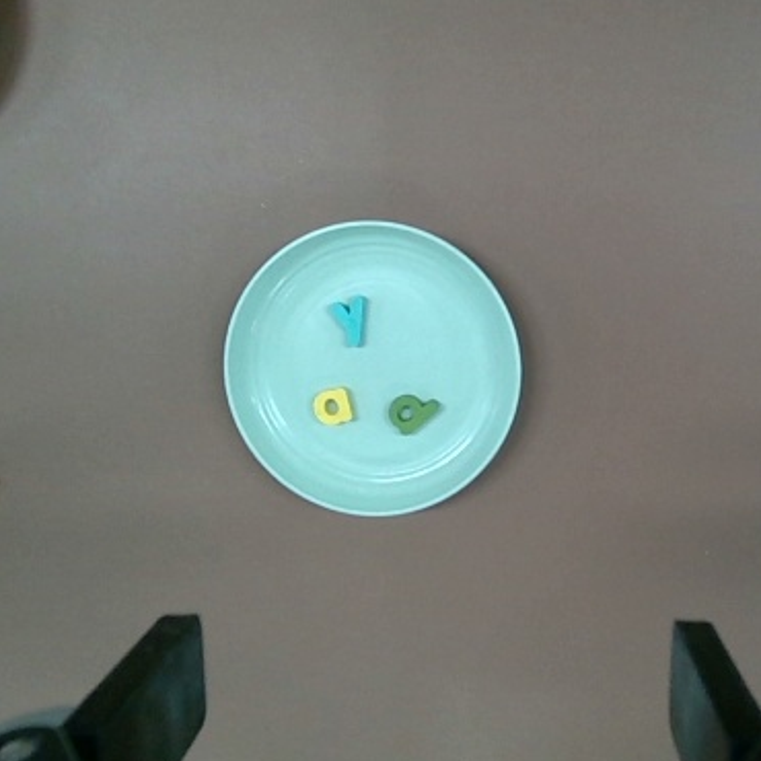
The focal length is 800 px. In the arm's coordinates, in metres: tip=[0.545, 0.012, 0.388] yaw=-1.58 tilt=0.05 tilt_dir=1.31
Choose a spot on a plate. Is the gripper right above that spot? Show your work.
Plate: at (439, 340)
Where the gripper would land: (500, 379)
Gap right in the image ≈ -0.042 m
Gap up in the image ≈ 0.027 m
Image right, in the arm's axes = (cos(yaw), sin(yaw)) = (cos(-1.58), sin(-1.58)) = (-0.009, -1.000)
Image up, in the arm's axes = (-sin(yaw), cos(yaw)) = (1.000, -0.009)
Move = gap right * image right + gap up * image up = -0.042 * (-0.009, -1.000) + 0.027 * (1.000, -0.009) = (0.027, 0.042) m
New position = tip + move = (0.545, 0.012) + (0.027, 0.042) = (0.572, 0.054) m
Length of the move = sqrt(0.027^2 + 0.042^2) = 0.050 m
Lined up (within 0.02 m)? 0.050 >= 0.02, so no
